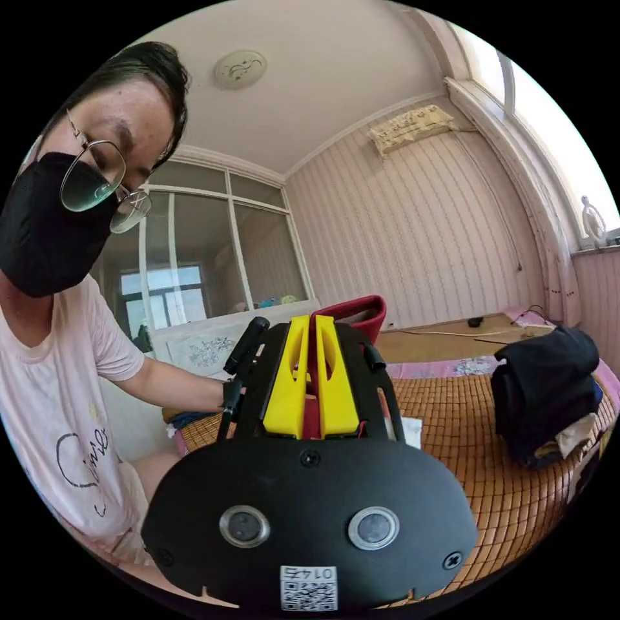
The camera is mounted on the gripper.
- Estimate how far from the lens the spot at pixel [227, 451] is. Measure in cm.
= 4.3
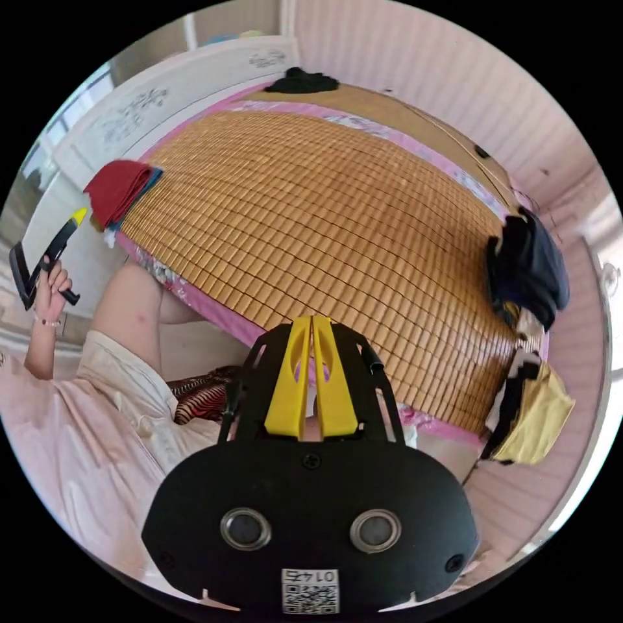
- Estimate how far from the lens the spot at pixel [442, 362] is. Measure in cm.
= 32.8
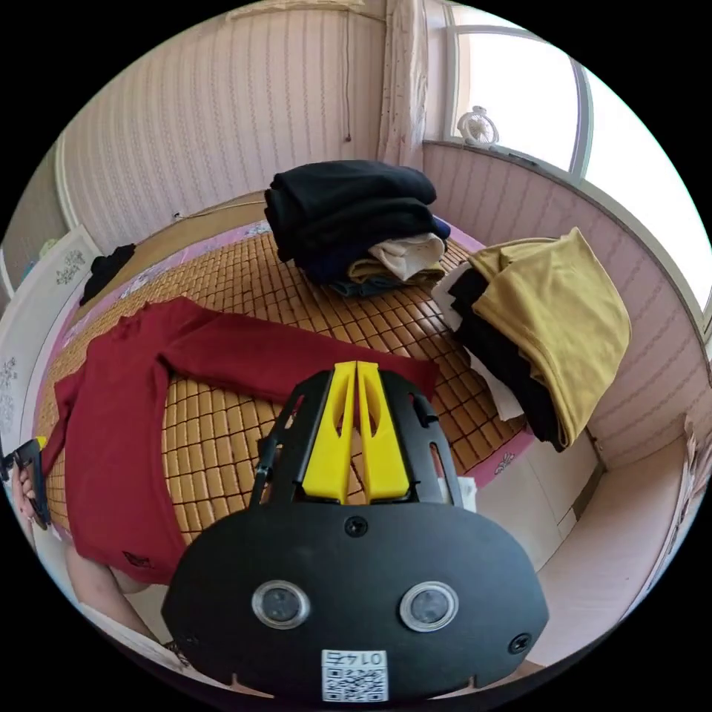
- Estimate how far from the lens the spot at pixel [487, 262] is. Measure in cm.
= 22.2
